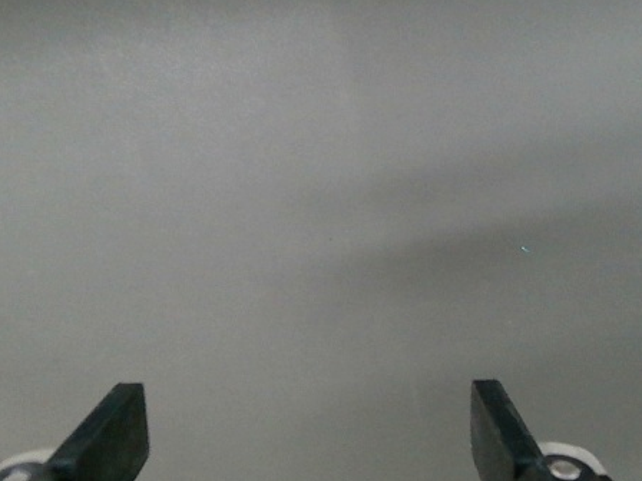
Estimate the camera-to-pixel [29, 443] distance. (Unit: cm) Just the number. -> 58.7
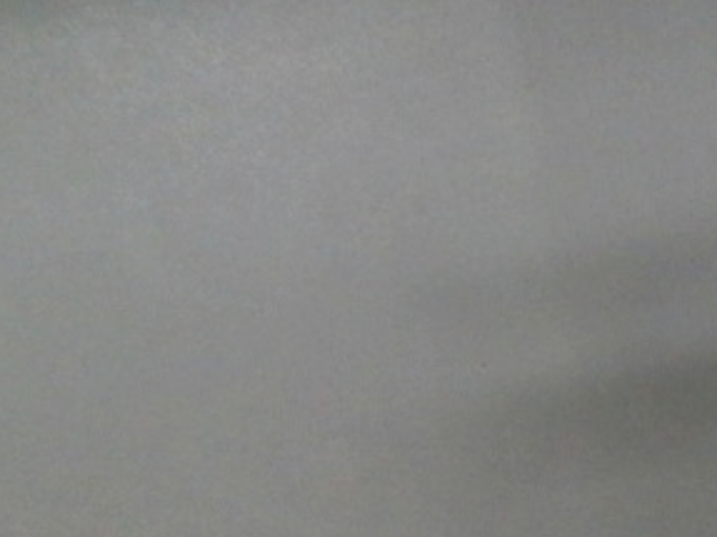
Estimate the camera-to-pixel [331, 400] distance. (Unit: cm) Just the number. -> 54.1
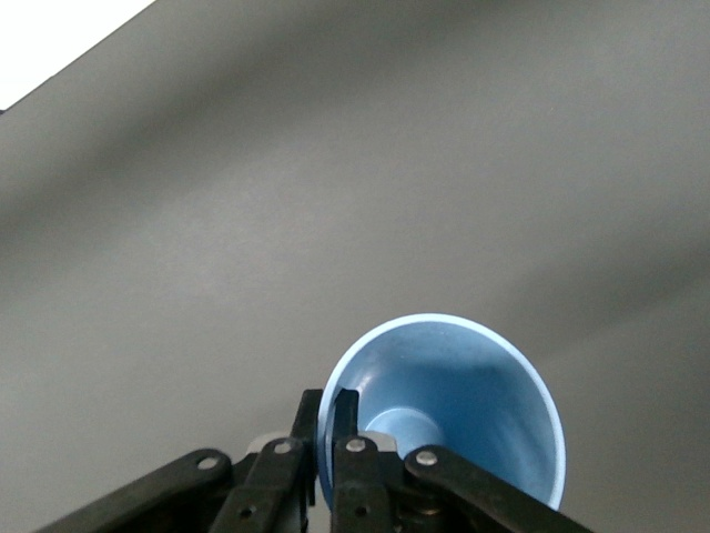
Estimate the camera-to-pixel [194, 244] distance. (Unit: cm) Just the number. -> 52.0
